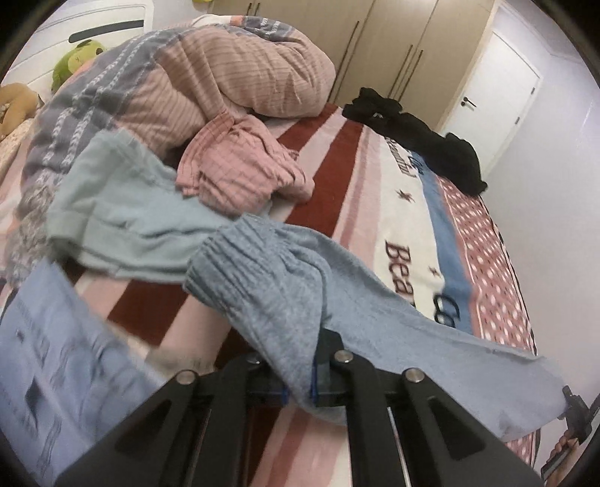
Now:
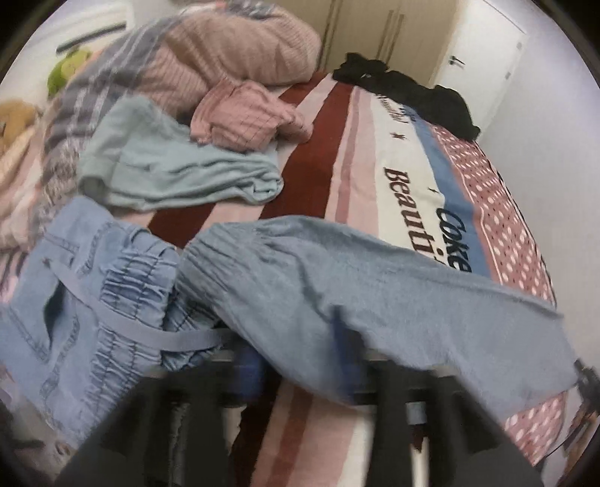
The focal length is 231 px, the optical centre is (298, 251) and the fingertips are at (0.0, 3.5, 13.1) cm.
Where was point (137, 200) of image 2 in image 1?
[111, 264]
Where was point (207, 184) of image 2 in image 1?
[184, 260]
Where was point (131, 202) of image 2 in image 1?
[104, 266]
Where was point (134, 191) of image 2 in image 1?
[107, 253]
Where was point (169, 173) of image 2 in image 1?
[146, 237]
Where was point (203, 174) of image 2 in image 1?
[182, 246]
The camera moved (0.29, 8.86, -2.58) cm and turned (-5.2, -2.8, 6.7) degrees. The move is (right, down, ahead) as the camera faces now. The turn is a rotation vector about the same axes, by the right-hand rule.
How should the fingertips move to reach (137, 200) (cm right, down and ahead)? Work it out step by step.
Same point in image 1: (111, 264)
Lens distortion: too large to triangulate
Estimated depth ≈ 24.4 cm
Right of the camera ≈ -21.3 cm
Down from the camera ≈ -6.7 cm
From the fingertips = (right, down, depth) - fingertips = (-21.3, -6.7, 24.4) - (0.0, 3.5, 13.1) = (-21.3, -10.2, 11.3) cm
Would the fingertips close on that exact spot? no
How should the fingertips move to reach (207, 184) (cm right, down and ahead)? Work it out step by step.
Same point in image 1: (184, 260)
Lens distortion: too large to triangulate
Estimated depth ≈ 26.7 cm
Right of the camera ≈ -11.6 cm
Down from the camera ≈ -8.5 cm
From the fingertips = (right, down, depth) - fingertips = (-11.6, -8.5, 26.7) - (0.0, 3.5, 13.1) = (-11.6, -12.0, 13.6) cm
Would the fingertips close on that exact spot? no
